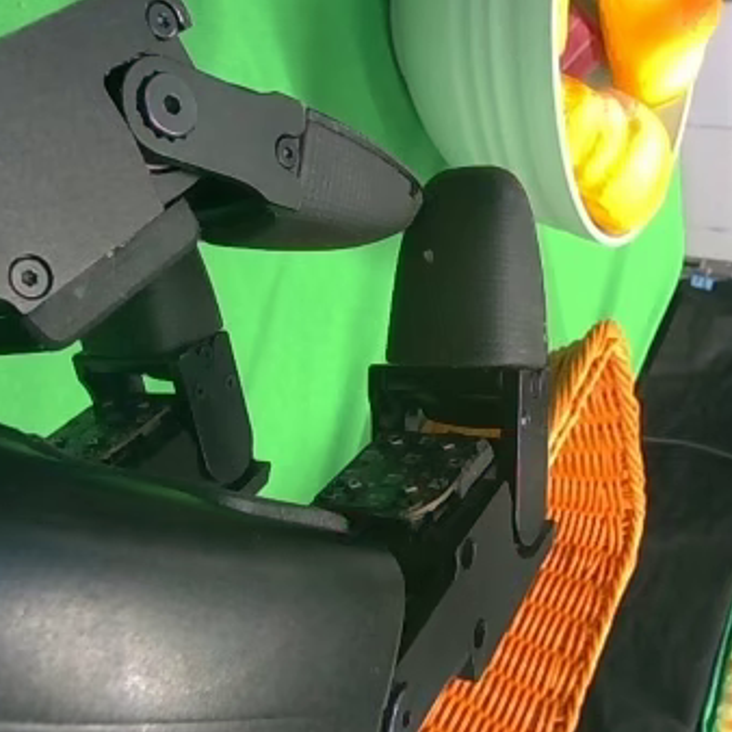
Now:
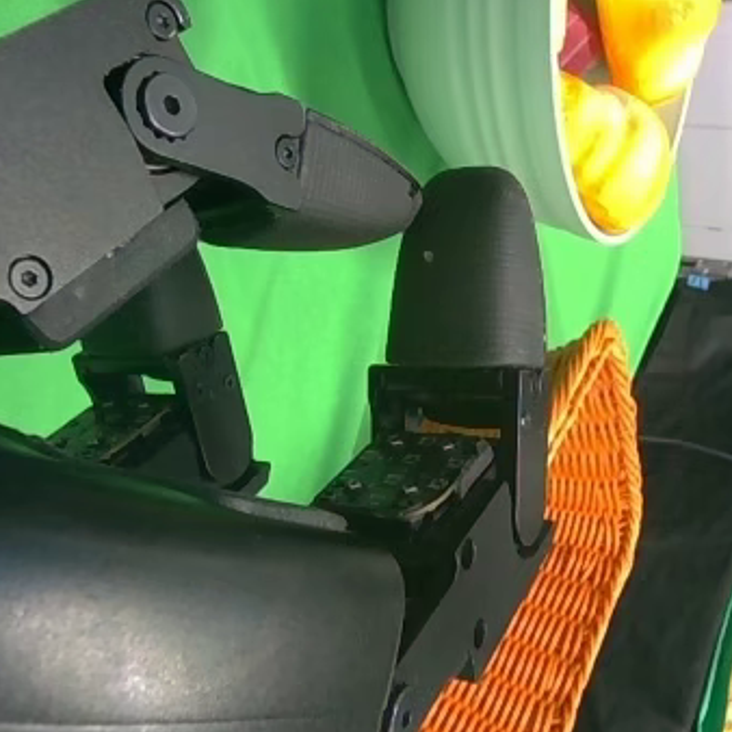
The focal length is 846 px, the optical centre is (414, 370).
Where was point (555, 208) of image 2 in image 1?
[556, 209]
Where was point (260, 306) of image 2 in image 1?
[267, 307]
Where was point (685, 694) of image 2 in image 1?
[690, 693]
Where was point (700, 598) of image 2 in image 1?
[704, 598]
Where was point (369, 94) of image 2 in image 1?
[373, 97]
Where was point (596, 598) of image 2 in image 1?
[599, 597]
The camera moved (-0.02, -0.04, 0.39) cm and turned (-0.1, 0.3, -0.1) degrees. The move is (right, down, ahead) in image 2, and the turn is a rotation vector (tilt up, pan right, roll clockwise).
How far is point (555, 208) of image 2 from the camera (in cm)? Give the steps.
In image 1: (556, 209)
Lens distortion: small
Corrected for the turn = (556, 209) rotated by (0.1, -0.3, 0.1) degrees = (552, 208)
Shift in x = 552 − 555 = -3 px, too small to triangulate
Depth ≈ 32.8 cm
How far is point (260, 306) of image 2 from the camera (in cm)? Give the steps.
In image 1: (267, 307)
Lens distortion: small
Corrected for the turn = (267, 307) rotated by (0.1, -0.3, 0.1) degrees = (263, 305)
Shift in x = 263 − 260 = 3 px, too small to triangulate
Depth ≈ 31.0 cm
